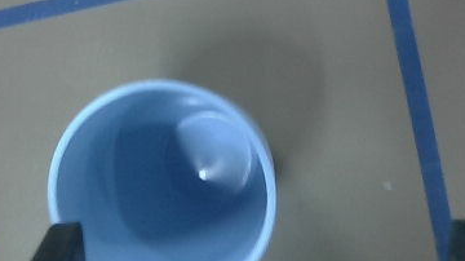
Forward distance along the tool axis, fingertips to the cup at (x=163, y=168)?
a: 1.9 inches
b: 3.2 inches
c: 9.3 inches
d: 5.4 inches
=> d
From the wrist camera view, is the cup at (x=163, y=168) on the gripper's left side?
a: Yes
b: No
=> a
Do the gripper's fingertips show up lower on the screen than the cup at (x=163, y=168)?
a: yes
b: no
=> a
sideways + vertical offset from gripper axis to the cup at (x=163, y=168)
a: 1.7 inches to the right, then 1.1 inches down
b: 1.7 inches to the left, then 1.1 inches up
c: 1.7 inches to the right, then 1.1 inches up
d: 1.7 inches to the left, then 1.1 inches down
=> d
